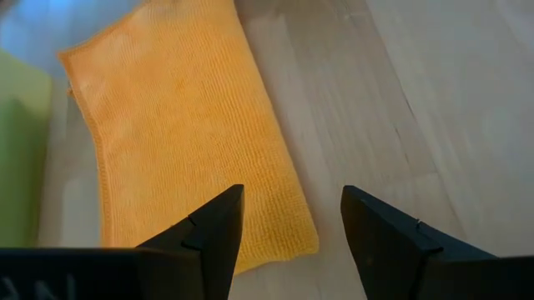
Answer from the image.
How far left/right, up/down and in/out from the fingertips is the yellow towel @ column 173, row 101? Answer: Roughly 77 millimetres left, 25 millimetres up and 90 millimetres forward.
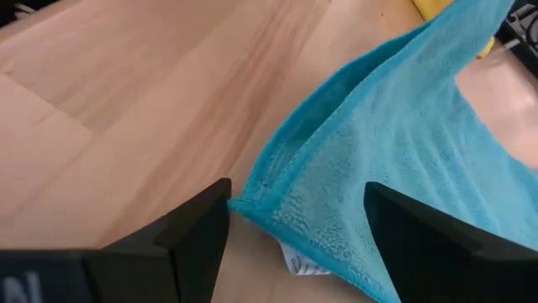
How far left/right, up/down and in/out from the fingertips is the teal-blue microfiber towel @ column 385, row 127? Answer: Roughly 62 millimetres right, 10 millimetres up and 68 millimetres forward.
